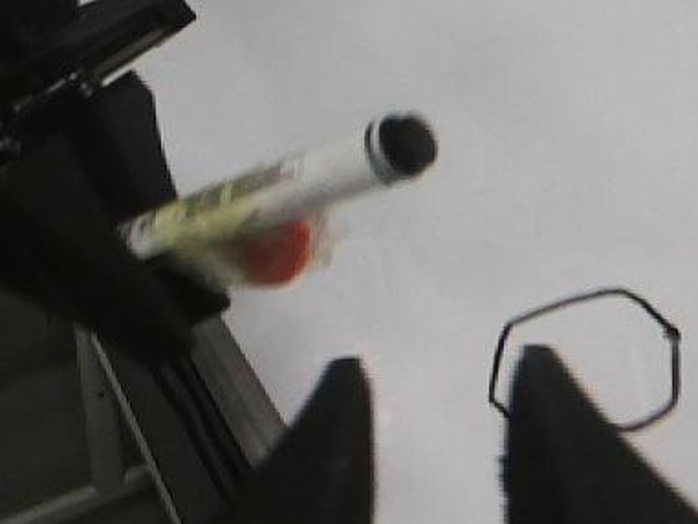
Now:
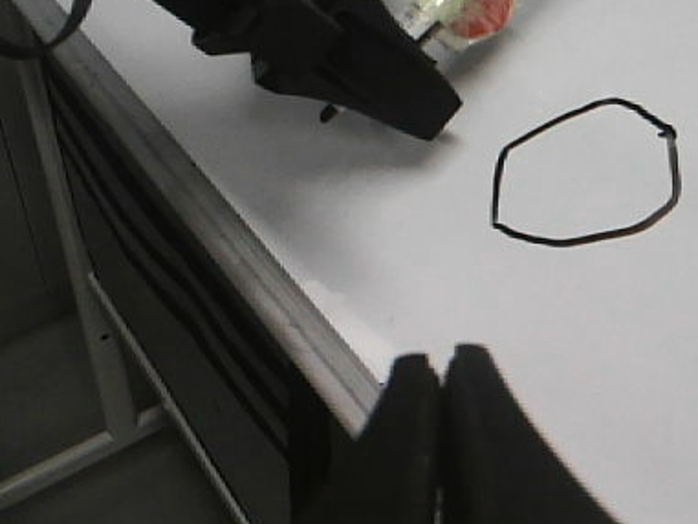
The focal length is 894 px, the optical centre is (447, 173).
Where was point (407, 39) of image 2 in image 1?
moved
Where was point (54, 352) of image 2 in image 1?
[50, 398]
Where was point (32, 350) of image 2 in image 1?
[29, 394]
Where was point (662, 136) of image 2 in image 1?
[666, 338]
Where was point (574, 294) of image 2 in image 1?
hidden
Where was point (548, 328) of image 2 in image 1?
out of view
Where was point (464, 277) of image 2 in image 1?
[457, 454]
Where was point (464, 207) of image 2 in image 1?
[464, 379]
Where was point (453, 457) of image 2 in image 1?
on the gripper
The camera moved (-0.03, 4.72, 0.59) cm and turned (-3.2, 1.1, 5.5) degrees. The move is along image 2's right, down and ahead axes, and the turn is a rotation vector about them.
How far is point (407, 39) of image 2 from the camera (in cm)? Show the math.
Same point in image 1: it moved, so can't triangulate
Depth by eye: about 32.9 cm
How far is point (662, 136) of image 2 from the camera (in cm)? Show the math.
Same point in image 1: (666, 338)
Lens distortion: small
Without the rotation = (666, 338) rotated by (3.2, -1.1, -5.5) degrees = (658, 266)
Shift in y = 266 - 136 = 130 px
Pixels from centre = 266 - 173 = 93 px
Depth = (focal length * move down - pixels from centre * move ahead) / shift = (894 * 4.72 - 93 * 0.59) / 130 = (4219.68 - 54.87) / 130 = 4164.81 / 130 = 32.0 cm
